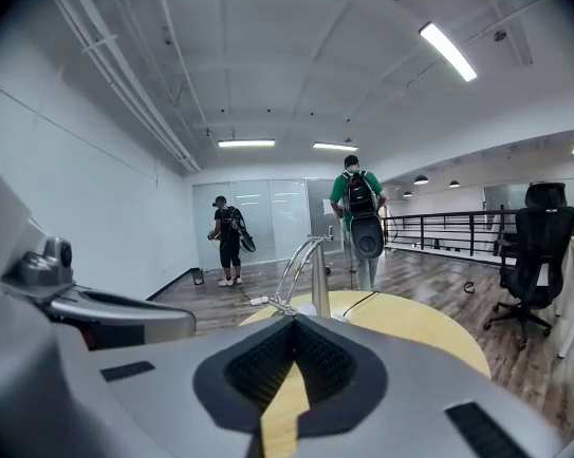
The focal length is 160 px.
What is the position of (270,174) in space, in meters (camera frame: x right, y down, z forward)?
(-0.511, -1.641, 4.676)

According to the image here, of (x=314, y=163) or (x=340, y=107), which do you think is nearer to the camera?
(x=340, y=107)

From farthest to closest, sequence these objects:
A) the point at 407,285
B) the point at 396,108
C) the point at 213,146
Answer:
the point at 213,146 > the point at 396,108 > the point at 407,285

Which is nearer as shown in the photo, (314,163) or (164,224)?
(164,224)

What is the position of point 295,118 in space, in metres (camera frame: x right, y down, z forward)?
(0.206, -2.900, 3.738)

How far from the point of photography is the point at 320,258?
1.056 feet

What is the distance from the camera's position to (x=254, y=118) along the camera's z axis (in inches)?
139.02

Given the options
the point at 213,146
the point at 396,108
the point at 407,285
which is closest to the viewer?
the point at 407,285

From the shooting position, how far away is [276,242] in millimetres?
4709

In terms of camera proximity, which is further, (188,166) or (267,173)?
(267,173)

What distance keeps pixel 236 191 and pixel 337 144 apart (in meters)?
3.06

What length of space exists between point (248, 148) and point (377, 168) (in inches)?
159.25

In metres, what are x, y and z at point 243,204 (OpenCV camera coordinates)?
(-1.254, -0.725, 4.527)

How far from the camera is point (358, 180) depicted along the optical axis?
1.50 meters

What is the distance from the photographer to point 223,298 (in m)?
2.30

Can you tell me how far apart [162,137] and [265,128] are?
262.6 cm

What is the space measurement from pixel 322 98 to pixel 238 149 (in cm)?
272.1

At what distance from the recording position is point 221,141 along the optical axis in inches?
123.72

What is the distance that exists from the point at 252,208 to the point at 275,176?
3.908ft

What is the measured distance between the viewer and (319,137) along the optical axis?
455.3 centimetres

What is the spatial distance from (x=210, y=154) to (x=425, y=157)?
224.29 inches

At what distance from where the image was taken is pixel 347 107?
10.815 ft

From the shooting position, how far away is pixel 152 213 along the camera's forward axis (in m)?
2.61
